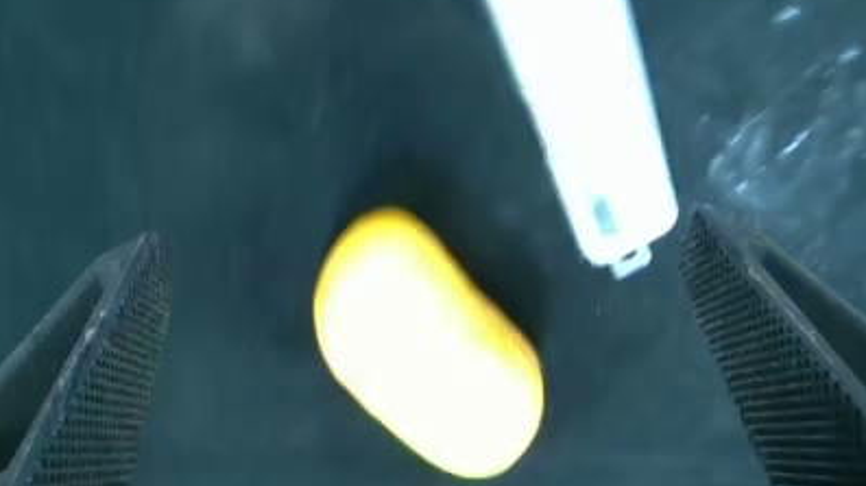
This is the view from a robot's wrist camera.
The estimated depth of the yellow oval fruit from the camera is 23 cm.
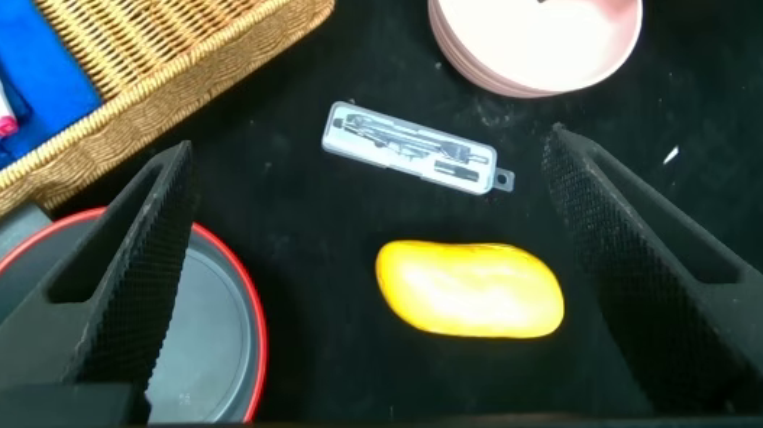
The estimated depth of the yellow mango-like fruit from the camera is 28 cm.
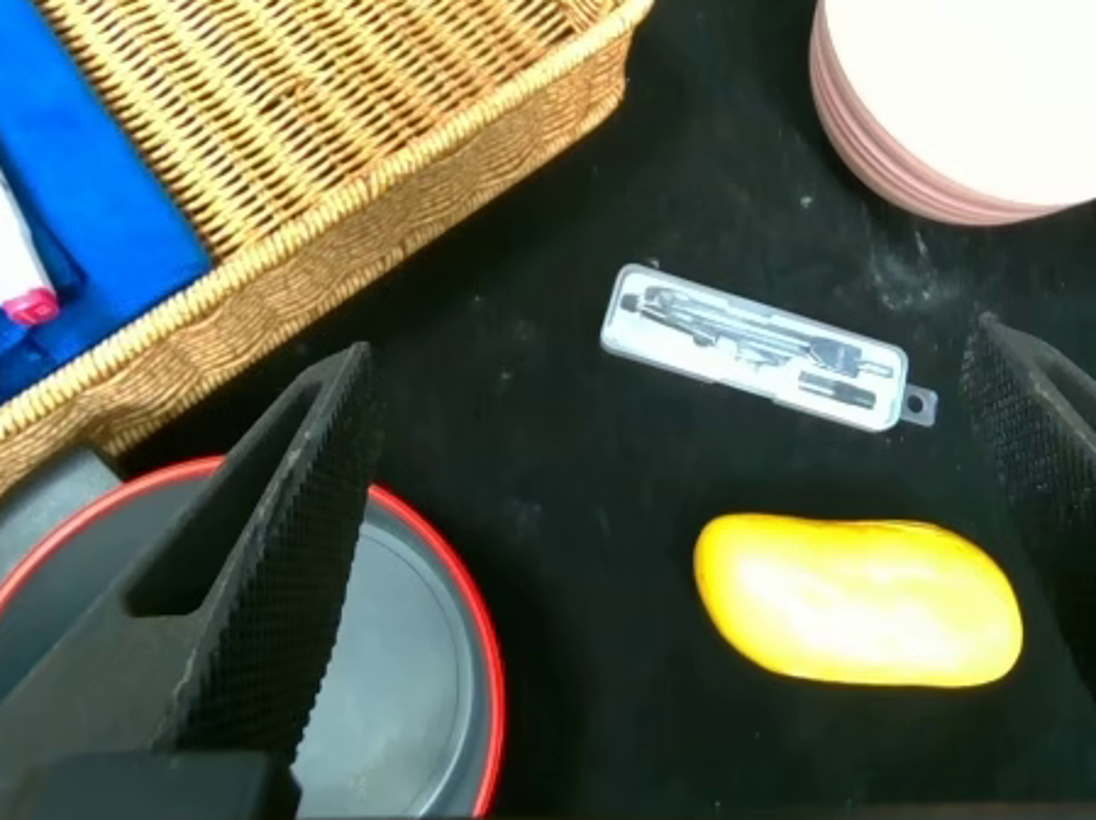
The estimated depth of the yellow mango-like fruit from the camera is 27 cm.
